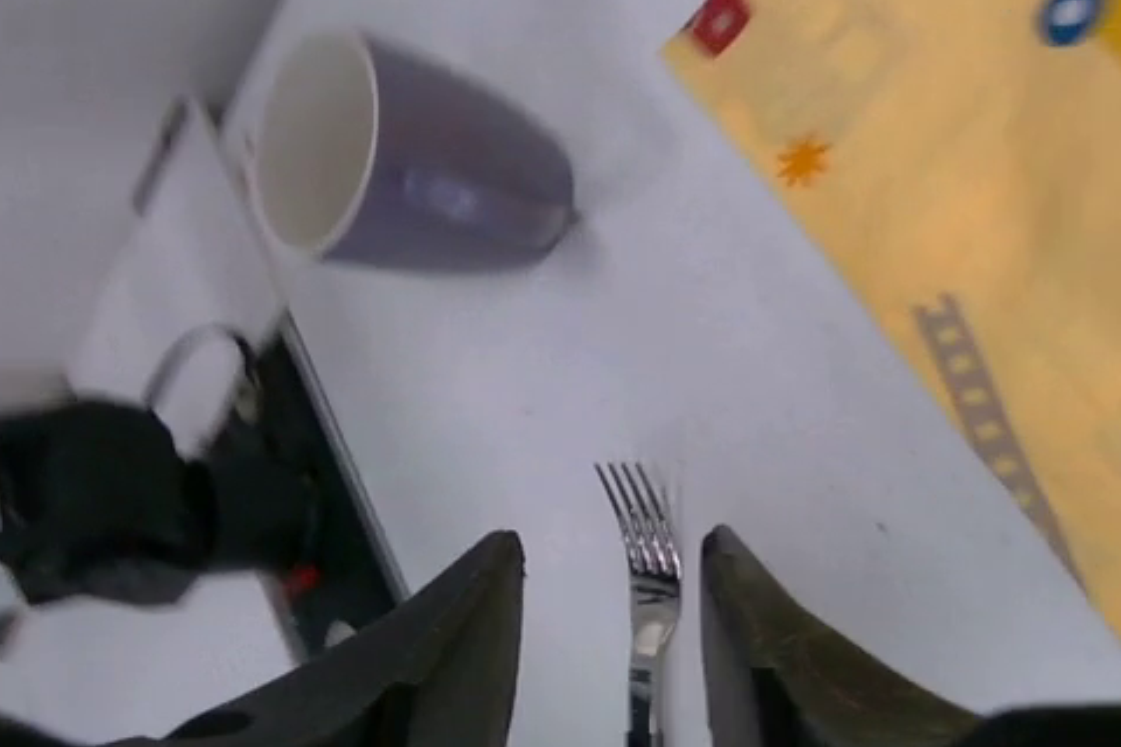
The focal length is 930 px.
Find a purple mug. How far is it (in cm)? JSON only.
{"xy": [381, 150], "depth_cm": 29.5}
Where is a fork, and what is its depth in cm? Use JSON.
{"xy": [655, 573], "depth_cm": 34.4}
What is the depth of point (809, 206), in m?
0.31
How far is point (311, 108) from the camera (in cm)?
34.4
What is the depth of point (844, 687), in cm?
8.2
